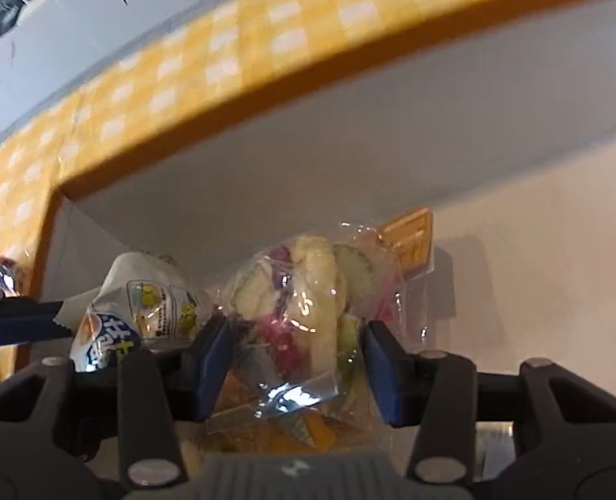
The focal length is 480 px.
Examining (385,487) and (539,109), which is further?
(539,109)

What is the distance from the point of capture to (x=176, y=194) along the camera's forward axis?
225 millimetres

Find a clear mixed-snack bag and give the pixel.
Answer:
(307, 318)

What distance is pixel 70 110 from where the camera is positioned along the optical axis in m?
0.500

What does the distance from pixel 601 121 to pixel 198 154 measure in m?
0.201

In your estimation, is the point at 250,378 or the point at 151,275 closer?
the point at 250,378

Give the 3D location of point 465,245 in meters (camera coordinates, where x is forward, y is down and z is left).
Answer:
(0.234, -0.001, -0.078)

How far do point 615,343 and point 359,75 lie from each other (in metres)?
0.159

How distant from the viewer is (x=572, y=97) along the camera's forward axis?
0.657ft

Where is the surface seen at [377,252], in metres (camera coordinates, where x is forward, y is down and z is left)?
(0.154, 0.001, -0.022)

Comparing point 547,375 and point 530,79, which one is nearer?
point 547,375

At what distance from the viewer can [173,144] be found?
19.9cm

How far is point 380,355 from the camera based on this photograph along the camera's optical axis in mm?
114

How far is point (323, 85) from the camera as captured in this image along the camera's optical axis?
7.26 inches

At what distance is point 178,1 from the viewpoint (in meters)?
1.369

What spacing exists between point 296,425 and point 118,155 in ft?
0.454

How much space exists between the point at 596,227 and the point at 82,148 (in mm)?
438

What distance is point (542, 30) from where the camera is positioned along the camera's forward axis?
0.168m
